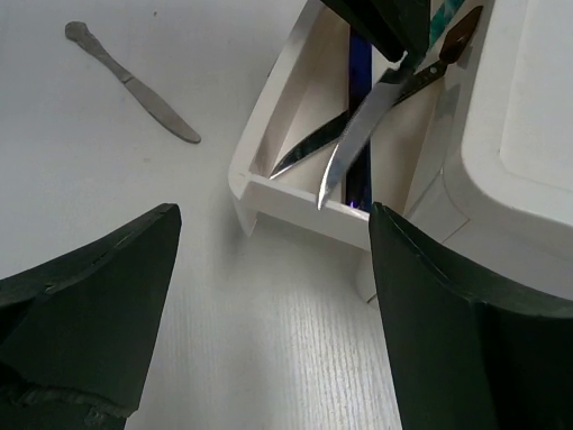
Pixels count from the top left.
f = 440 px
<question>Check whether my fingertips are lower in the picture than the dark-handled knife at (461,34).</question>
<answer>Yes.</answer>
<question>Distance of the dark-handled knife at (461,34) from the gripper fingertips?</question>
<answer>18.7 centimetres.</answer>
